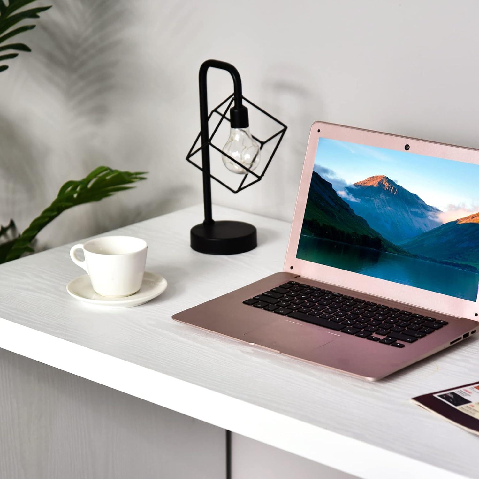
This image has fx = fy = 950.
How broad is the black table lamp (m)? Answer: 0.12
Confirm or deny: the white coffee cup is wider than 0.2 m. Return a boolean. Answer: false
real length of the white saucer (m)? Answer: 0.13
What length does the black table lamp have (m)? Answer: 0.29
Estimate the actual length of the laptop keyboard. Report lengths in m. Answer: 0.26
